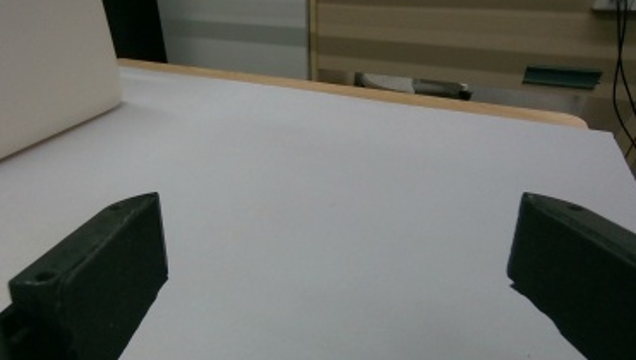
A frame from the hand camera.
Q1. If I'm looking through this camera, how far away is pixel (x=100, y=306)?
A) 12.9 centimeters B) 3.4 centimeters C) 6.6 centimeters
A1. C

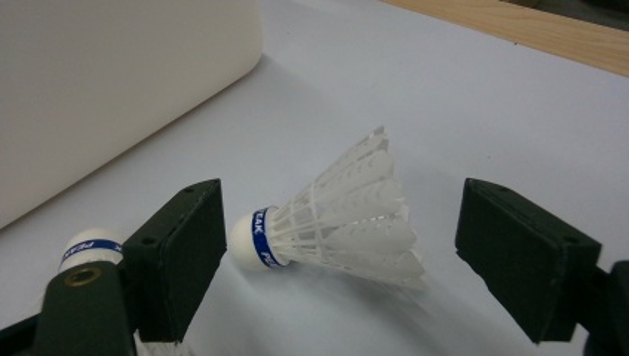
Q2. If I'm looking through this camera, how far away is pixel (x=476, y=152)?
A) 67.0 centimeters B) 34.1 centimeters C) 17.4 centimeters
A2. C

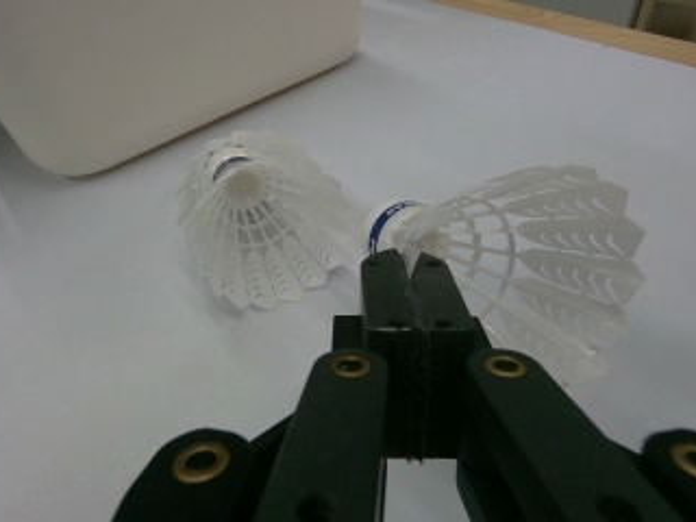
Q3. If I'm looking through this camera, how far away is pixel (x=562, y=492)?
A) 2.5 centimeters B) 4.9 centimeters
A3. B

